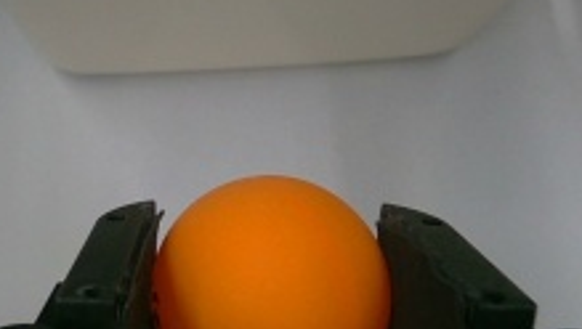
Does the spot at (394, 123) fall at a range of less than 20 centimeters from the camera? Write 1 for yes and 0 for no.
0
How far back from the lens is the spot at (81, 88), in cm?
30.7 centimeters
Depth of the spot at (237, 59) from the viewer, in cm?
29.9 centimeters
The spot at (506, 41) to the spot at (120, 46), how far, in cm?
21.8 centimeters
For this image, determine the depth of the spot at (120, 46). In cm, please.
27.0 centimeters
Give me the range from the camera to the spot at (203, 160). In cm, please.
30.8 centimeters
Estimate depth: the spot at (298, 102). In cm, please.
32.4 centimeters
